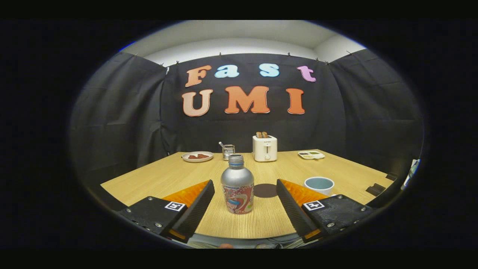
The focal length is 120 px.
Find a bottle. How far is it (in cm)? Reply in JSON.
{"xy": [237, 185], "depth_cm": 21.5}
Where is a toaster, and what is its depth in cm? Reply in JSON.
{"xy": [264, 148], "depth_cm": 62.6}
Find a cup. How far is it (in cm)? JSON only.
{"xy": [319, 184], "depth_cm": 23.9}
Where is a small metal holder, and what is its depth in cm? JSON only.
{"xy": [227, 150], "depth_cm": 69.0}
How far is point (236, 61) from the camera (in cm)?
83.2
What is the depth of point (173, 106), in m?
0.898
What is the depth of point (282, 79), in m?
0.834
